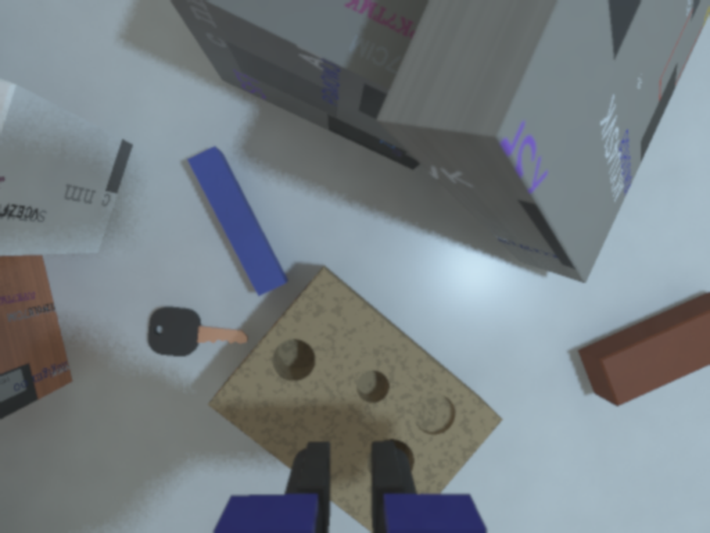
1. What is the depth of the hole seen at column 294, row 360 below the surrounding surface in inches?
0.7
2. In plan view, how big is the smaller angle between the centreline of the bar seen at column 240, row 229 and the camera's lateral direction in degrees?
64
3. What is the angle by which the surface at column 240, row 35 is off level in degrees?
90
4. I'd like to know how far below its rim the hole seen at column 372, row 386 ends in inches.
0.4
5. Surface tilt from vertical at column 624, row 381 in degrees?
90
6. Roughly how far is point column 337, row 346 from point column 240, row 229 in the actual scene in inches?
2.5
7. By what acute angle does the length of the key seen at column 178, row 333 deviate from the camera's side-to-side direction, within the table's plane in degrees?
7
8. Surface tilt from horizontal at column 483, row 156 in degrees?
90
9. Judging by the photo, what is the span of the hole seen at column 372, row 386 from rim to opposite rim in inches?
0.5
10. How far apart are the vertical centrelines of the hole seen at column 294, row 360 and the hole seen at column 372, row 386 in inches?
1.3
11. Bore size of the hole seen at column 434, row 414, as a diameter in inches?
0.7
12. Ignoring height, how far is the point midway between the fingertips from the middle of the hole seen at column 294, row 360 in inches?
1.4
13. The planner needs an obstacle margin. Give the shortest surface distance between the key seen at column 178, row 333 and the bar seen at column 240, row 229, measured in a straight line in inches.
0.8
